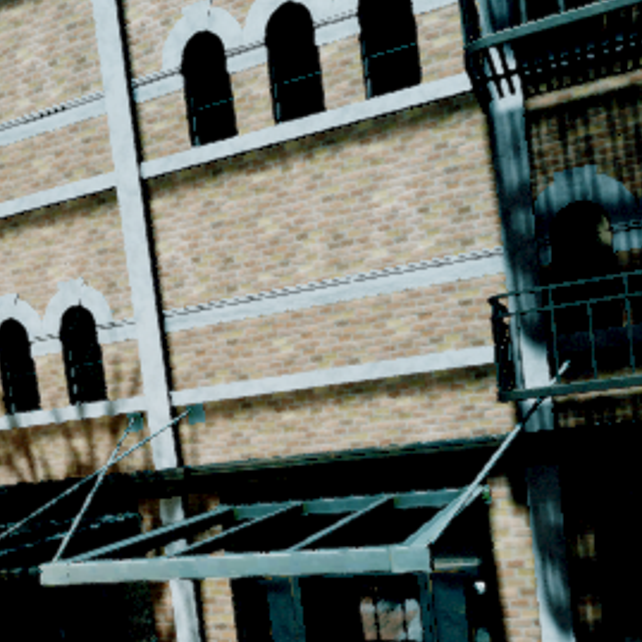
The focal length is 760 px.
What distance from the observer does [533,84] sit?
7262 millimetres

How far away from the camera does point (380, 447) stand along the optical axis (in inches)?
296

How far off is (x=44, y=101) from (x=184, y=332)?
322cm

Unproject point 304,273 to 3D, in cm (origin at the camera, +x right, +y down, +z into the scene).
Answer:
(-19, -42, 815)

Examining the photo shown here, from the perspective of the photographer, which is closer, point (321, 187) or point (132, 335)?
point (321, 187)

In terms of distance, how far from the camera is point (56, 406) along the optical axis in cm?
909

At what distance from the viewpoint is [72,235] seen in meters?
9.15

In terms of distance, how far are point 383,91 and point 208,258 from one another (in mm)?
2424

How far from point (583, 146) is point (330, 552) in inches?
179

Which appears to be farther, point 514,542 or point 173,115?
point 173,115

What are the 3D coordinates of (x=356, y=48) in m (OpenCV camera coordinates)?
(0.33, -2.54, 8.16)

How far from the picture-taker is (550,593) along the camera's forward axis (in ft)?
22.6

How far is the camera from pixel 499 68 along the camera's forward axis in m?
7.51

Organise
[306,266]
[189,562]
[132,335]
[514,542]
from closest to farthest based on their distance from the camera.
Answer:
1. [189,562]
2. [514,542]
3. [306,266]
4. [132,335]

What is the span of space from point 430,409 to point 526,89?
9.69ft

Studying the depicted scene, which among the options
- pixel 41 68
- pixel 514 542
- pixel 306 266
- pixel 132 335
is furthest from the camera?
pixel 41 68

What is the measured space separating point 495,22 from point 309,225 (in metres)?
2.43

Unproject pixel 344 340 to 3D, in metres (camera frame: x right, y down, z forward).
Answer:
(0.23, 0.25, 7.95)

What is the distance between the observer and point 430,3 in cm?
793

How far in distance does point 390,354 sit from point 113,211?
11.9 ft

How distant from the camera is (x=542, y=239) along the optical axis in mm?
7351

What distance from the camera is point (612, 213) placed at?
7.20 metres

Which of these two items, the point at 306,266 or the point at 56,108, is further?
the point at 56,108
